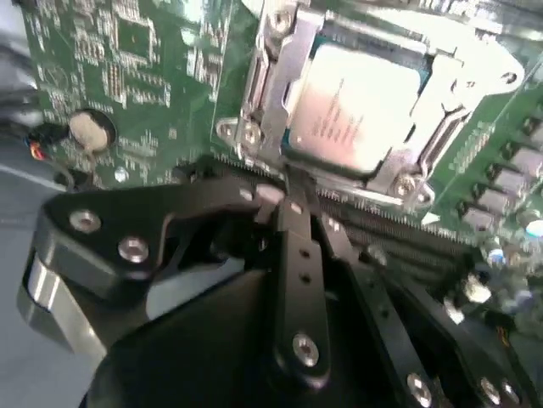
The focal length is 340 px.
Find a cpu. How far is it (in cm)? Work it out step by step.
Pixel: (356, 105)
Edge pixels: (300, 92), (408, 129)
Apparent size = √((408 - 300)² + (129 - 92)²) = 114 px
Physical size ≈ 4.4 cm
Depth = focal length · physical size / apparent size = 340 · 4.4 / 114 = 13.1 cm
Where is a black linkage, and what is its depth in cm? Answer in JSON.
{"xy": [297, 272], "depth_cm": 8.6}
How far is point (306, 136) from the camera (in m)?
0.14
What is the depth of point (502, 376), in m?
0.09
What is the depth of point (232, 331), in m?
0.07
